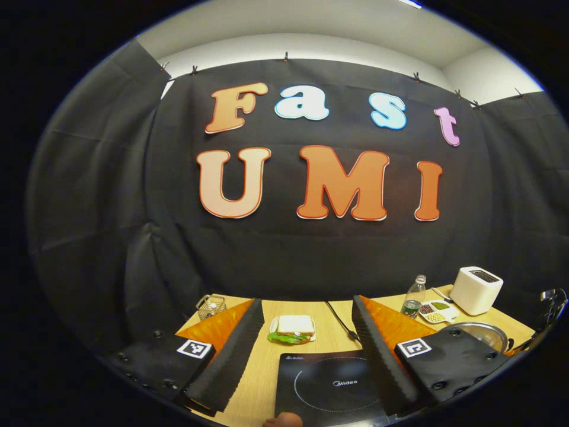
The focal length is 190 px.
closest to cam between point (270, 325) and the sandwich near (293, 329)? Answer: Pretty sure it's the sandwich near (293, 329).
What's the range from the camera to point (315, 88)? Answer: 65.0 cm or so.
In this picture, how far from the camera is point (406, 105)? Answer: Somewhere near 61.0 cm.
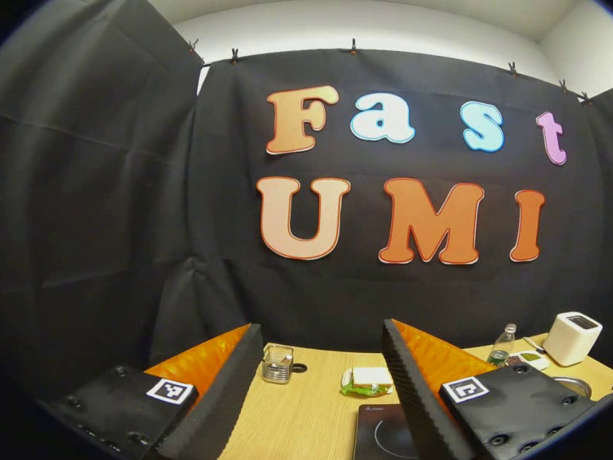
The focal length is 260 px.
What's the range from the camera to point (219, 170)? Answer: 86.3 cm or so.
In this picture, how far from the camera is point (250, 137)? Answer: Somewhere near 84.6 cm.
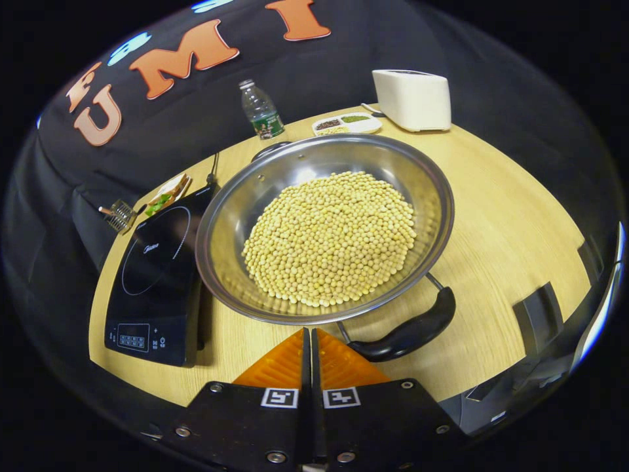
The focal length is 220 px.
What's the range from the camera to the sandwich near (168, 193)? Answer: 43.1 cm or so.
In this picture, how far from the camera is the white box-shaped appliance near (412, 99)? Answer: Somewhere near 28.5 cm.
